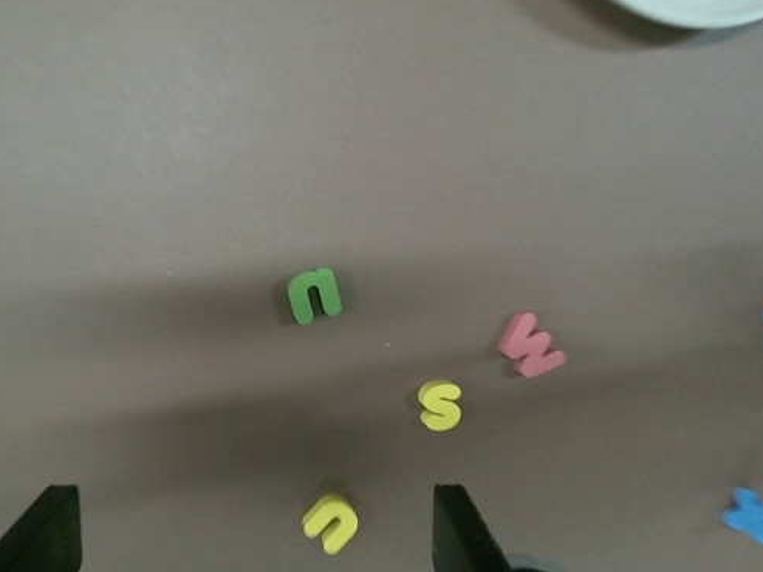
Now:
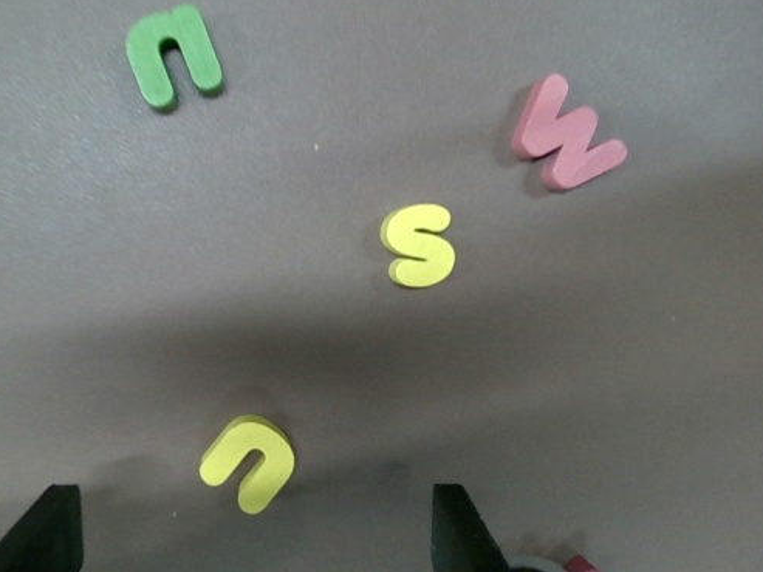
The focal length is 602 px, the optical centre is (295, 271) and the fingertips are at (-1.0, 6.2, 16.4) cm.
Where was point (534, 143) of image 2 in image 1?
[512, 351]
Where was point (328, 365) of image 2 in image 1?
[382, 470]
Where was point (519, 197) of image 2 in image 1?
[499, 380]
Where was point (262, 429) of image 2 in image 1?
[341, 505]
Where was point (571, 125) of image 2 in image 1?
[535, 342]
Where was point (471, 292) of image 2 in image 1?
[468, 434]
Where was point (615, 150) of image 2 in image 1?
[559, 357]
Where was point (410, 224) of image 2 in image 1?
[437, 395]
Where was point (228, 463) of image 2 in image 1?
[320, 524]
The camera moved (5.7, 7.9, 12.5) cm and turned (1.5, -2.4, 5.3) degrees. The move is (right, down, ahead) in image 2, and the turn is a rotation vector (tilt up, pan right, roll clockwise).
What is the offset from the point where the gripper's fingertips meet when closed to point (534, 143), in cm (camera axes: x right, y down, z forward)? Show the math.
Match in image 1: (512, 351)
Lens distortion: small
Without the rotation = (512, 351) rotated by (-1.5, 2.4, -5.3) degrees = (549, 347)
Shift in y = 347 - 143 = 204 px
Pixels from centre = 347 - 271 = 76 px
Depth = (focal length × move down - pixels from centre × move ahead) / shift = (602 × 7.9 - 76 × 12.5) / 204 = (4755.8 - 950) / 204 = 3805.8 / 204 = 18.7 cm
Right of the camera = (x - centre x) × depth / focal length = (534 - 295) × 18.7 / 602 = 7.4 cm
Down from the camera = (y - centre y) × depth / focal length = (143 - 271) × 18.7 / 602 = -4.0 cm
From the fingertips = (right, down, depth) - fingertips = (7.4, -4.0, 18.7) - (-1.0, 6.2, 16.4) = (8.4, -10.2, 2.3) cm
Between the fingers? no
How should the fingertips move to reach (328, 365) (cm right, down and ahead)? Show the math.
Match in image 1: (382, 470)
Lens distortion: small
Without the rotation = (382, 470) rotated by (-1.5, 2.4, -5.3) degrees = (428, 479)
Shift in y = 479 - 365 = 114 px
Pixels from centre = 479 - 271 = 208 px
Depth = (focal length × move down - pixels from centre × move ahead) / shift = (602 × 7.9 - 208 × 12.5) / 114 = (4755.8 - 2600) / 114 = 2155.8 / 114 = 18.9 cm
Right of the camera = (x - centre x) × depth / focal length = (328 - 295) × 18.9 / 602 = 1.0 cm
Down from the camera = (y - centre y) × depth / focal length = (365 - 271) × 18.9 / 602 = 3.0 cm
From the fingertips = (right, down, depth) - fingertips = (1.0, 3.0, 18.9) - (-1.0, 6.2, 16.4) = (2.0, -3.2, 2.5) cm
Between the fingers? no
